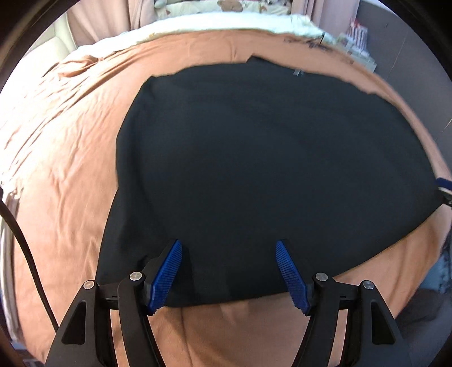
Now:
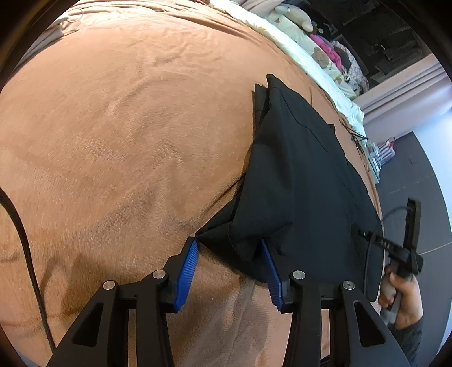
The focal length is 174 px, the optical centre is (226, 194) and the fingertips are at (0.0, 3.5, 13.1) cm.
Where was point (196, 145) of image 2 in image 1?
[101, 218]
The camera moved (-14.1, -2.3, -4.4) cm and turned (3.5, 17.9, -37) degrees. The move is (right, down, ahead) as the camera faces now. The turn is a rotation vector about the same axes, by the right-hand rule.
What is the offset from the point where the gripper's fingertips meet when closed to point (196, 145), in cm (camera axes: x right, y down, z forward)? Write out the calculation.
In image 1: (101, 218)
Lens distortion: too large to triangulate
Estimated depth ≈ 14.4 cm
Right of the camera ≈ -2.6 cm
Down from the camera ≈ -4.3 cm
Offset = (right, down, depth) − fingertips = (-2.6, -4.3, 14.4) − (0.0, 3.5, 13.1) = (-2.6, -7.8, 1.3) cm
Would closing now pinch that exact spot? no
